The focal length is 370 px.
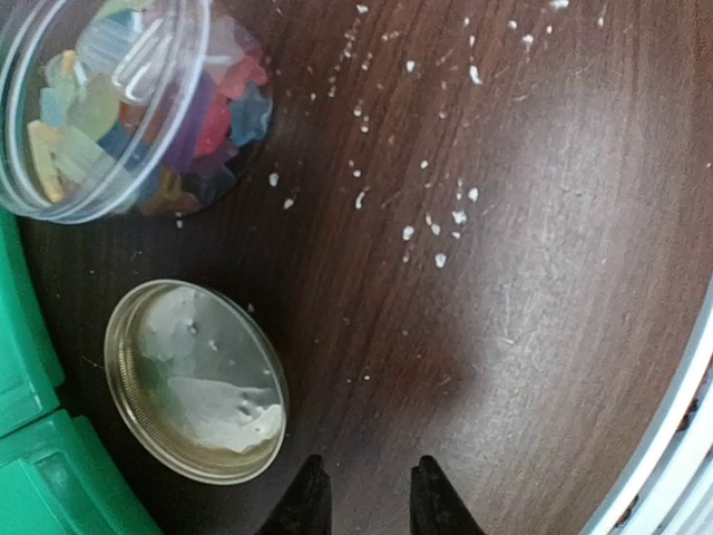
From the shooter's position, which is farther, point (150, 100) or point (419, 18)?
point (419, 18)

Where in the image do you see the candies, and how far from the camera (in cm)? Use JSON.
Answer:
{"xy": [212, 123], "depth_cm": 8.8}

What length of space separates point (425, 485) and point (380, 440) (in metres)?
0.053

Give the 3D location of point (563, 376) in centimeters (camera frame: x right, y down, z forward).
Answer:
(6.9, 3.4, 11.5)

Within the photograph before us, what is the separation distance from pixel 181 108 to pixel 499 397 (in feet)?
0.417

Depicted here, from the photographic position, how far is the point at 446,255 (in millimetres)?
116

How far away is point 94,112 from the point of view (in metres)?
0.077

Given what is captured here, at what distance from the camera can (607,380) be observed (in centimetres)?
11.3

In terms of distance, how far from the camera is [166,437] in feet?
0.475

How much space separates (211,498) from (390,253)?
14.2 centimetres

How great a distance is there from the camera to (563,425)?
0.118 m

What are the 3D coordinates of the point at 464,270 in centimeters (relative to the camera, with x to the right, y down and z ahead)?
(3.1, -0.3, 11.6)

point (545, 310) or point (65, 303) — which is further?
point (65, 303)

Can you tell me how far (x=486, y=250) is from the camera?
11.4 centimetres

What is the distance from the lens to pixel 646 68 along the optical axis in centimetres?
9.5

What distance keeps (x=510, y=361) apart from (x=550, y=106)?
8.6 cm

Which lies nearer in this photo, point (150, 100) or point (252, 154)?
point (150, 100)

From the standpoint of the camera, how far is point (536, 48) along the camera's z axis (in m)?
0.101
